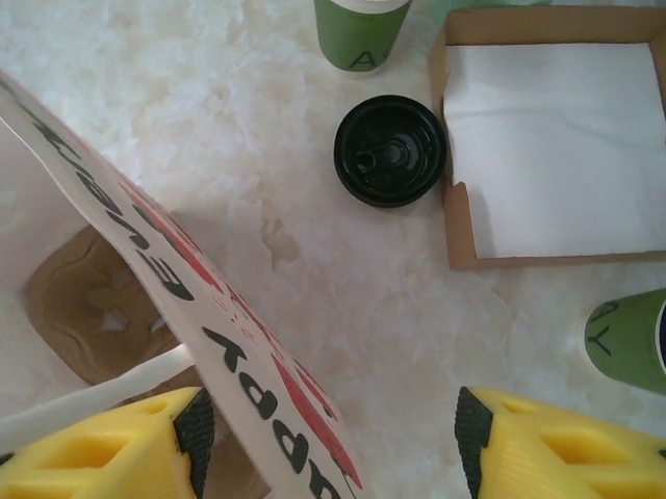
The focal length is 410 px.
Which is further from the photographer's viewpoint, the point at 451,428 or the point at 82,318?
the point at 451,428

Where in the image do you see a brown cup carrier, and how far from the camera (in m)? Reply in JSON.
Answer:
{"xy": [83, 312], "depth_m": 0.300}

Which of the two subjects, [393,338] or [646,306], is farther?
[393,338]

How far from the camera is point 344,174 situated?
1.079 feet

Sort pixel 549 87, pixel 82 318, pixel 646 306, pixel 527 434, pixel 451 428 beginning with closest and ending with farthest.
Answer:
pixel 527 434 → pixel 646 306 → pixel 82 318 → pixel 451 428 → pixel 549 87

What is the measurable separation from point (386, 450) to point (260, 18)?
39.8 centimetres

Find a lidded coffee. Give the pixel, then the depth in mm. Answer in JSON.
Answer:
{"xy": [390, 151], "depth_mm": 343}

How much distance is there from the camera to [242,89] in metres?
0.369

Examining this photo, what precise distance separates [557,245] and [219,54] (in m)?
0.342

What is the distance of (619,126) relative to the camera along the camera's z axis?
0.359m

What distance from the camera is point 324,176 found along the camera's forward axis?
14.09 inches

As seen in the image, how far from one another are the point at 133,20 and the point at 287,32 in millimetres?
143

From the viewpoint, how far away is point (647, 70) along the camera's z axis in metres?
0.370

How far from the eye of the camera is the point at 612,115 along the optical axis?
14.19 inches

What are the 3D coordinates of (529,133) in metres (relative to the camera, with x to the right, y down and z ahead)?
(0.170, -0.104, 0.352)

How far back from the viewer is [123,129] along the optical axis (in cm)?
35.6

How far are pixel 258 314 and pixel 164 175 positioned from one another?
0.476 feet

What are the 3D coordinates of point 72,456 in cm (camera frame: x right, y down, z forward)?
(-4.4, 3.4, 6.8)

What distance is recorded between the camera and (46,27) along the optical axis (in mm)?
370
